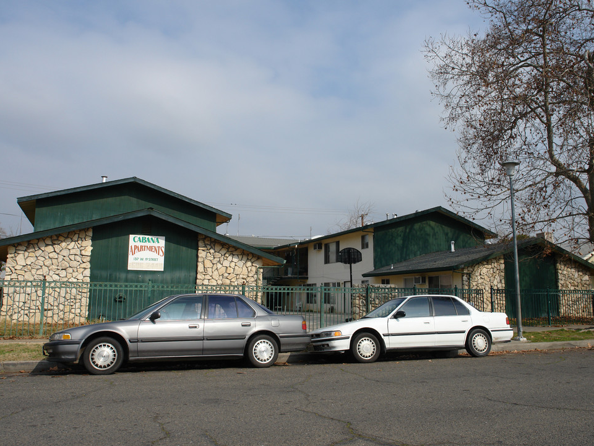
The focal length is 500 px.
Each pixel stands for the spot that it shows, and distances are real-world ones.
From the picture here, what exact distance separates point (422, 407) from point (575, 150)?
1398 centimetres

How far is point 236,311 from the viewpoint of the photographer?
407 inches

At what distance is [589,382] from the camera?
8.34 metres

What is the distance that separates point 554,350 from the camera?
14.1 meters

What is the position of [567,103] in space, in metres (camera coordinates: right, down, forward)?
(9.08, -4.02, 16.82)

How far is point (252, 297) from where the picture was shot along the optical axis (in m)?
19.9

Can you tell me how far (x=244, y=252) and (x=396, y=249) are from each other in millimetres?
13334

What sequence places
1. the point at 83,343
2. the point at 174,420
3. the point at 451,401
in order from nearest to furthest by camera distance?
1. the point at 174,420
2. the point at 451,401
3. the point at 83,343

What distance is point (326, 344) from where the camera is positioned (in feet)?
36.7

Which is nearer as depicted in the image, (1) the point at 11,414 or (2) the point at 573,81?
(1) the point at 11,414

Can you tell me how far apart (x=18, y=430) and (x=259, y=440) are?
8.44 feet

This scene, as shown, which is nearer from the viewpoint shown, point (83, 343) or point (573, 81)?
point (83, 343)

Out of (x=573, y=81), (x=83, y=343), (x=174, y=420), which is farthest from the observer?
(x=573, y=81)

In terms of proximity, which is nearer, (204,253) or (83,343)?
(83,343)

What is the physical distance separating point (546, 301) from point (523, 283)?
212 cm

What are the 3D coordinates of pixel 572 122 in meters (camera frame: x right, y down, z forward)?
(9.29, -3.39, 16.87)

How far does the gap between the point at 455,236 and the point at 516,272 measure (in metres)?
17.6

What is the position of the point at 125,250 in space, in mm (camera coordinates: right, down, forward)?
(-6634, 1065, 19528)

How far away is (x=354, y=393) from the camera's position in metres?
7.49

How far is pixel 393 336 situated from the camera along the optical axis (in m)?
11.5

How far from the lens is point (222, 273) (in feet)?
67.4

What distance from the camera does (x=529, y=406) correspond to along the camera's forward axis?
6.53 metres

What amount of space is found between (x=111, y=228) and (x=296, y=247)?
20.3m
